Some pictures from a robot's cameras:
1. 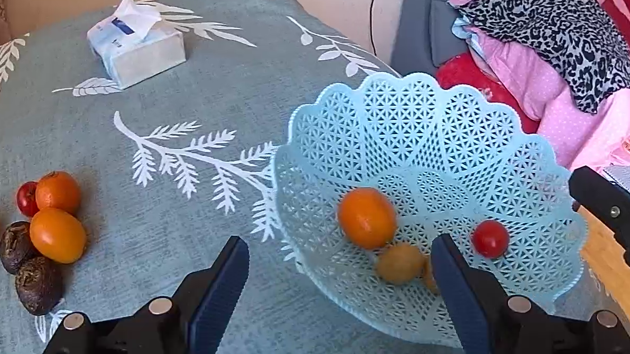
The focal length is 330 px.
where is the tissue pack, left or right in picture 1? Left
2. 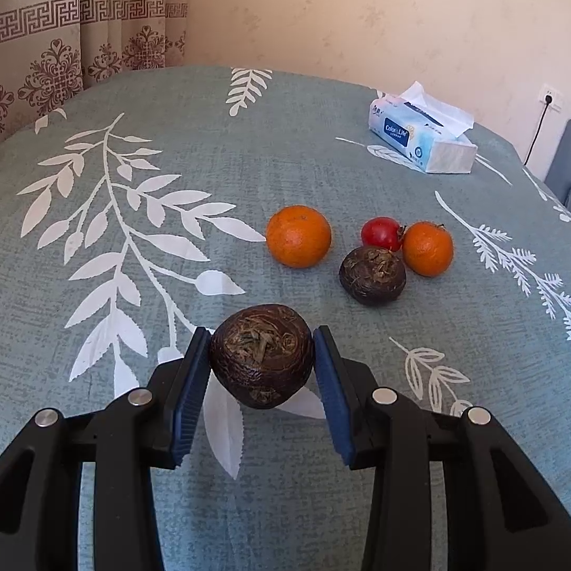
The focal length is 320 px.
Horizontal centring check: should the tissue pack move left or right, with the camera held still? Left
